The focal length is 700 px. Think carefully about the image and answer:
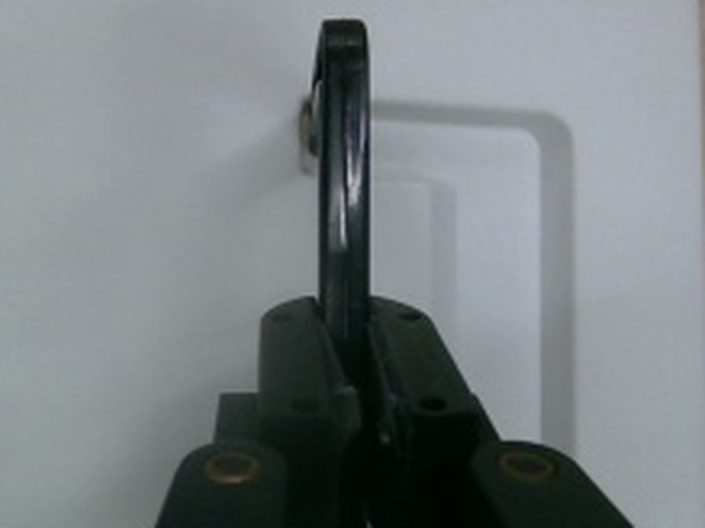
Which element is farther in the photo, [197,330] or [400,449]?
[197,330]

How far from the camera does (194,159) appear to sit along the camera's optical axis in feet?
0.503

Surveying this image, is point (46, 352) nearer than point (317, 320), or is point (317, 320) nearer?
point (317, 320)

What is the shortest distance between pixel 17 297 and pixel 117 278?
0.021 metres

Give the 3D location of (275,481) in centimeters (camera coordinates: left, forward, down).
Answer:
(0.8, 6.8, 2.2)

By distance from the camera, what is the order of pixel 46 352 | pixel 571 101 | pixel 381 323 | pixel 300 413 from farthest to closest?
pixel 571 101
pixel 46 352
pixel 381 323
pixel 300 413

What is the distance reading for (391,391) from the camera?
8.4 cm

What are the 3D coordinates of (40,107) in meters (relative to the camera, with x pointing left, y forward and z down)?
(0.066, 0.144, -0.033)

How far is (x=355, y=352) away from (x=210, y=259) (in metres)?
0.062

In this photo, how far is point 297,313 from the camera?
0.108 m

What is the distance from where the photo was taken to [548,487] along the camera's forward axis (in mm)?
71

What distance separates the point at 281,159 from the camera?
0.160m

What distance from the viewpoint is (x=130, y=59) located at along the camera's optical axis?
0.495 feet

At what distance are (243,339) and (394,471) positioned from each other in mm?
79

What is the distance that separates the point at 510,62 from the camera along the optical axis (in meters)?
0.176

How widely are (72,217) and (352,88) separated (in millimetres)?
75

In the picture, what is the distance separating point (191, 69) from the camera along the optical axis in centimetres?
15.5

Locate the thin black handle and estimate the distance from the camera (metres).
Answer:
(339, 169), 0.101 metres
